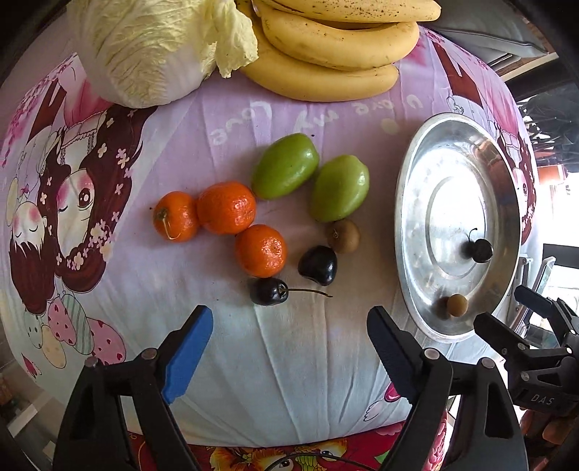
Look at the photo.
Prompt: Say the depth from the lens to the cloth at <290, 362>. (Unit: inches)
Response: Somewhere near 9.2 in.

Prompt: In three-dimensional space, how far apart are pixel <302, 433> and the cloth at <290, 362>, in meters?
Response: About 0.141 m, straight-line.

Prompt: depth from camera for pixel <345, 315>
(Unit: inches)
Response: Its depth is about 9.5 in.

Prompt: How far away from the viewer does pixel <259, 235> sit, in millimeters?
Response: Estimated at 199 mm.

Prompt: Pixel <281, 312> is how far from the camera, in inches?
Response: 9.0 in, roughly.

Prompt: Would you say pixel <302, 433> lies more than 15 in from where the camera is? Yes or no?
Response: no

